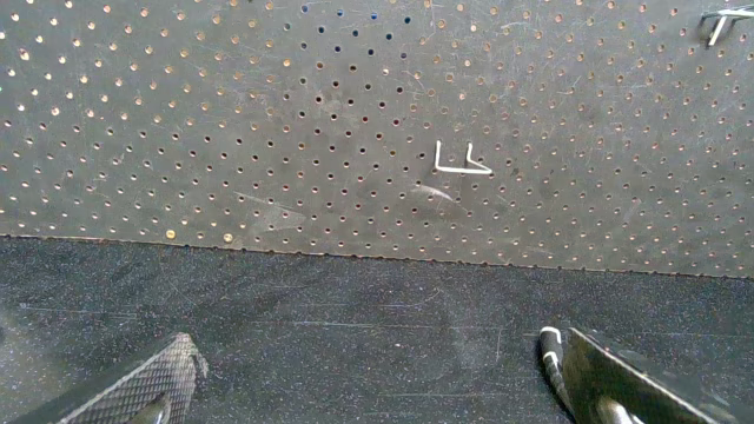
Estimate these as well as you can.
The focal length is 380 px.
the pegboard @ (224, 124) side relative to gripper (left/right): left
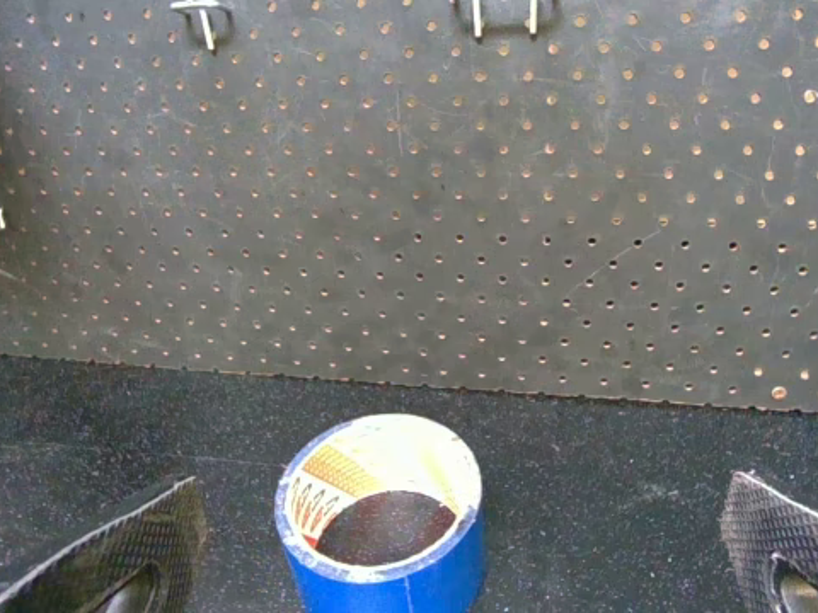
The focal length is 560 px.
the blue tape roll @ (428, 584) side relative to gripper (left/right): left
